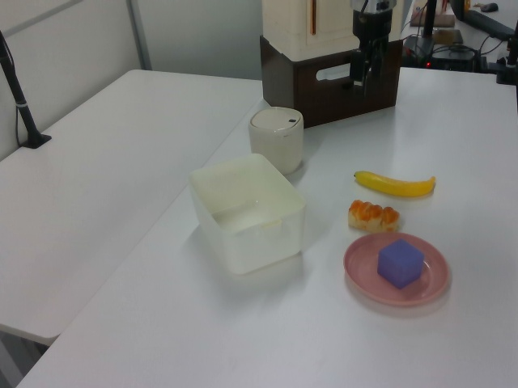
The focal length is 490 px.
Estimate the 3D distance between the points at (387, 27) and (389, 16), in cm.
2.1
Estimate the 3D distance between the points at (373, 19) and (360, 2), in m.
0.041
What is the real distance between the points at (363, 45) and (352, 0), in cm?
8.9
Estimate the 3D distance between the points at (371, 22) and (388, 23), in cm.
4.0
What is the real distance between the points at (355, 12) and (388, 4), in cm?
7.0
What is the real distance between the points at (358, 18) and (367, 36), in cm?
3.9
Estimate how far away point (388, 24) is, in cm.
95.5
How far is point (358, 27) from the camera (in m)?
0.963
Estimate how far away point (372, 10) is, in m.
0.920
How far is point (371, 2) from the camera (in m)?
0.910
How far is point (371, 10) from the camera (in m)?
0.920
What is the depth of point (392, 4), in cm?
92.4
